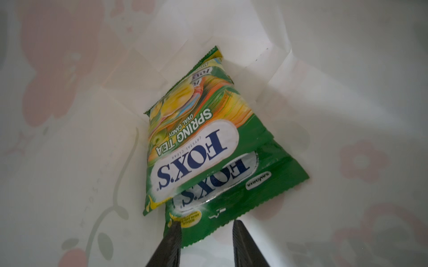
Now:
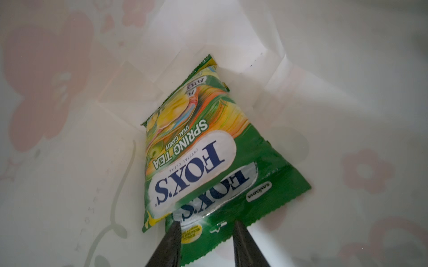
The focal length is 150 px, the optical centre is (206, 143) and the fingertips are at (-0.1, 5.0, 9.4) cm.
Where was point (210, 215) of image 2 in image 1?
[209, 201]
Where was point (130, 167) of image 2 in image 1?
[133, 153]
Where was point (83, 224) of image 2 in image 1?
[87, 203]
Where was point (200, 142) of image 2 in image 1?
[203, 130]
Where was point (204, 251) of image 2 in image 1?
[203, 235]
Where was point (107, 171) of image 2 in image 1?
[110, 155]
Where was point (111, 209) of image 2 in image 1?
[114, 190]
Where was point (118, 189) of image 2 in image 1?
[122, 172]
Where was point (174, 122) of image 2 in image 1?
[178, 111]
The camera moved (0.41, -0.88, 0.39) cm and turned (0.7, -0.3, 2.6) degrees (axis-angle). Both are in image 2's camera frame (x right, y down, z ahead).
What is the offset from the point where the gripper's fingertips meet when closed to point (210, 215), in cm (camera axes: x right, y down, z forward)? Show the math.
In image 1: (209, 201)
Lens distortion: small
With the camera's turn undone = (209, 201) rotated by (-0.7, 0.3, -2.6) degrees = (212, 203)
Shift in y = 203 - 215 = -12 px
Pixels from centre = 203 - 143 = 60 px
Depth = (focal length * move down - pixels from centre * move ahead) / shift = (150 * (-0.88) - 60 * 0.39) / (-12) = (-132 - 23.4) / (-12) = -155.4 / (-12) = 13.0 cm
Right of the camera ≈ 0.3 cm
Down from the camera ≈ 5.7 cm
Offset = (right, down, depth) - fingertips = (0.3, 5.7, 13.0) - (-0.1, 5.0, 9.4) = (0.4, 0.7, 3.6) cm
Between the fingers? no
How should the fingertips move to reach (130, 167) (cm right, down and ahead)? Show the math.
In image 1: (133, 153)
Lens distortion: small
With the camera's turn undone = (133, 153) rotated by (-0.7, 0.3, -2.6) degrees = (134, 158)
Shift in y = 158 - 167 = -9 px, too small to triangulate
Estimated depth ≈ 17.6 cm
Right of the camera ≈ -8.9 cm
Down from the camera ≈ 2.6 cm
Offset = (right, down, depth) - fingertips = (-8.9, 2.6, 17.6) - (-0.1, 5.0, 9.4) = (-8.8, -2.4, 8.2) cm
Between the fingers? no
